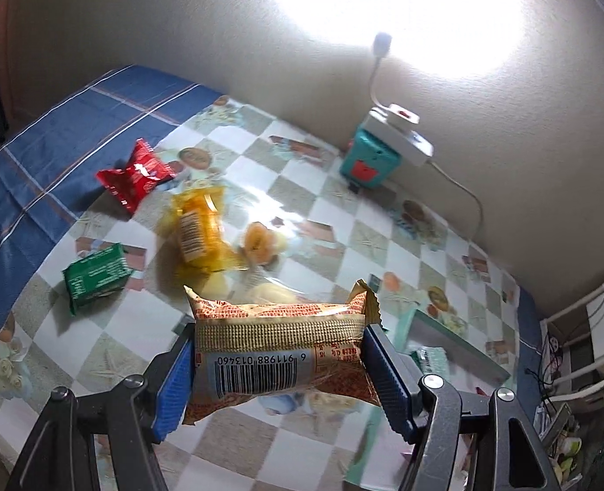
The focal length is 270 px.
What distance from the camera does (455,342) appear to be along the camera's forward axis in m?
0.338

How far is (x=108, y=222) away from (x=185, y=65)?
38.6 centimetres

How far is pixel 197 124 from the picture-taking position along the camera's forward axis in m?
0.386

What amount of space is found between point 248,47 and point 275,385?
19.82 inches

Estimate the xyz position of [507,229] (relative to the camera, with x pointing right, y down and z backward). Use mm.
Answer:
(453, -40, -470)

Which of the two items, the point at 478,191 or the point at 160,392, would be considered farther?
the point at 478,191

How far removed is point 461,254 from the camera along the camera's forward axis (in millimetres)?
476

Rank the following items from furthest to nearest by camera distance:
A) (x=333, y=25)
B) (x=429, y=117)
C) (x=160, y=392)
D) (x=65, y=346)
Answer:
(x=429, y=117) > (x=333, y=25) > (x=65, y=346) > (x=160, y=392)

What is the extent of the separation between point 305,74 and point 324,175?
0.182 metres

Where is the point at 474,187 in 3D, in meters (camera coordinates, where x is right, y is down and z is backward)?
(0.334, -0.115, -0.440)

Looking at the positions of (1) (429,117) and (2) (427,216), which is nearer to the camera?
(1) (429,117)

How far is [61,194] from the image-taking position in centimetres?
24.0

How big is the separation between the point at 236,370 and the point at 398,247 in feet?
1.211

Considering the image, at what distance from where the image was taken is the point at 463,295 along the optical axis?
0.422m

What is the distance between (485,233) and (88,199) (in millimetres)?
708

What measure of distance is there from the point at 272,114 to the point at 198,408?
1.625ft

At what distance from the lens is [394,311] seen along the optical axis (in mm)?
345

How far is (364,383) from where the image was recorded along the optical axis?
0.338 ft

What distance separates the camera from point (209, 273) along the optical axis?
10.87 inches

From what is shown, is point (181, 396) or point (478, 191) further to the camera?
point (478, 191)

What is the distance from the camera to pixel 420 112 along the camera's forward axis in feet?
1.259

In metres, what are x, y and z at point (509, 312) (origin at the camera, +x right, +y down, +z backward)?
(0.470, 0.142, -0.465)

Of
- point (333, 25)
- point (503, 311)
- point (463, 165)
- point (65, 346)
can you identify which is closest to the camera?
point (65, 346)
